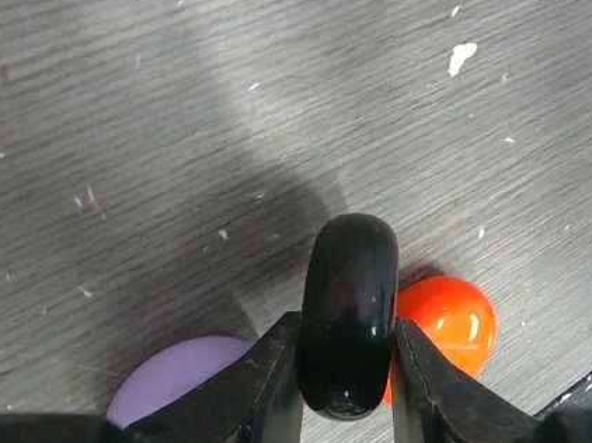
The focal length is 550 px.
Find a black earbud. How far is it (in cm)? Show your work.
Pixel: (345, 339)
Edges: (334, 418), (362, 214)
Apparent size = sqrt((362 - 334)^2 + (418 - 214)^2) = 206 px
Real size: about 4.6 cm
Distance from the camera = focal length * real size / apparent size = 550 * 4.6 / 206 = 12.3 cm
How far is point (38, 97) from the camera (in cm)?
10.4
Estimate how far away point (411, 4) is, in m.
0.139
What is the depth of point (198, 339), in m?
0.140
